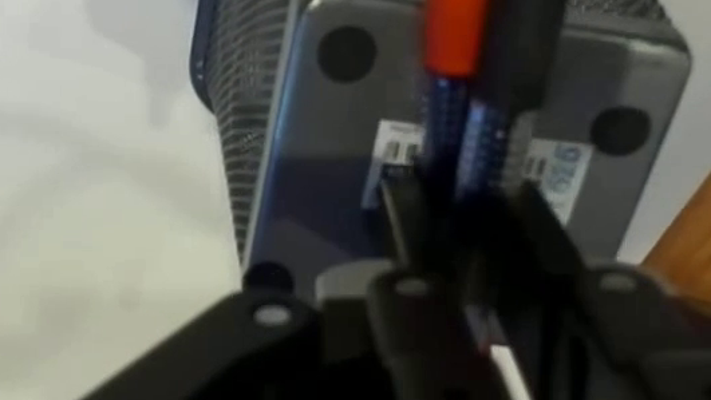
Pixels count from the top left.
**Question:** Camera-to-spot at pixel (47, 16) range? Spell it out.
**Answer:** Two hundred sixty-eight millimetres

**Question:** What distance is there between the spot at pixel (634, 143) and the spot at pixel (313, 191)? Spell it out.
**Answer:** Fifty-six millimetres

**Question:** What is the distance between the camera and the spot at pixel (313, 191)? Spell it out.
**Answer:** One hundred seventy-four millimetres

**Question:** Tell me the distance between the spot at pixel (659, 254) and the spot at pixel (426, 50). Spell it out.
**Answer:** One thousand two hundred fourteen millimetres

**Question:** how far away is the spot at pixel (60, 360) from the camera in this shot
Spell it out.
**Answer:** Three hundred thirty-six millimetres

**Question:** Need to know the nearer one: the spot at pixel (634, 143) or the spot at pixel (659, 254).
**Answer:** The spot at pixel (634, 143)

